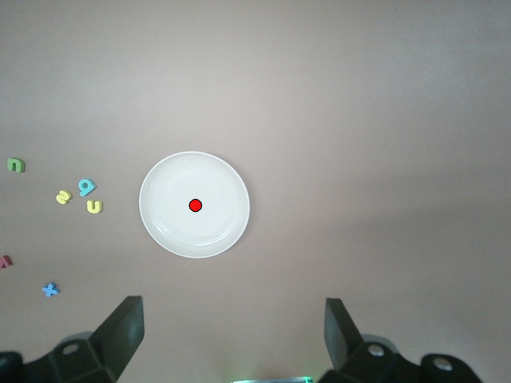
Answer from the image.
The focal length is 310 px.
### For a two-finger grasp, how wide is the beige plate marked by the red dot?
approximately 200 millimetres

